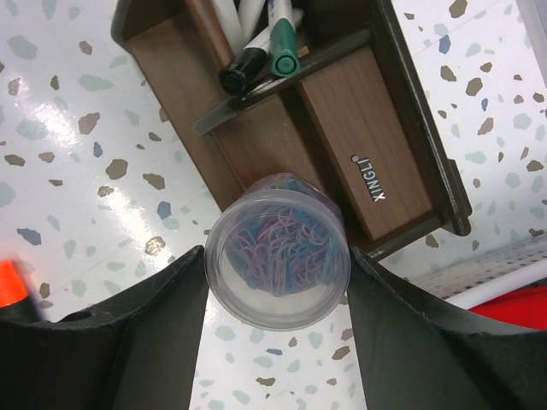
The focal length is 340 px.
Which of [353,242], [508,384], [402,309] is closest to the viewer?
[508,384]

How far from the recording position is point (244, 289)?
0.482 feet

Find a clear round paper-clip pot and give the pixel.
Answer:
(278, 256)

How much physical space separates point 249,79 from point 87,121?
0.19 meters

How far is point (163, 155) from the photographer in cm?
27.7

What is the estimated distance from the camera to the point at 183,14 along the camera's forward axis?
0.701 ft

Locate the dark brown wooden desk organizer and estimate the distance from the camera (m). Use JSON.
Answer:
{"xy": [367, 128], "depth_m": 0.169}

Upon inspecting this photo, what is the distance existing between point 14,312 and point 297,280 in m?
0.25

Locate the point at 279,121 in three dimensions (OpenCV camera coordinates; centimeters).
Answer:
(-0.1, -5.3, 20.2)

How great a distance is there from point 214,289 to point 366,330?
0.07m

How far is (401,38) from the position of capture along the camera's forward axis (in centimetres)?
15.1

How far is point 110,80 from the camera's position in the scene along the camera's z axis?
25.9 cm

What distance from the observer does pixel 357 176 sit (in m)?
0.17

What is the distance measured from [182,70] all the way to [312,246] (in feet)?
0.52

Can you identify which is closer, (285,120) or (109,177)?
(285,120)

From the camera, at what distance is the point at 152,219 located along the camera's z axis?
286 millimetres

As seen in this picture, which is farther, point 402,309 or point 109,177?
point 109,177

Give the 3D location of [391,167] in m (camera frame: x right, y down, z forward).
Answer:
(0.058, -0.022, 0.176)

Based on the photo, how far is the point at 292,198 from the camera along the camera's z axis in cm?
13.7
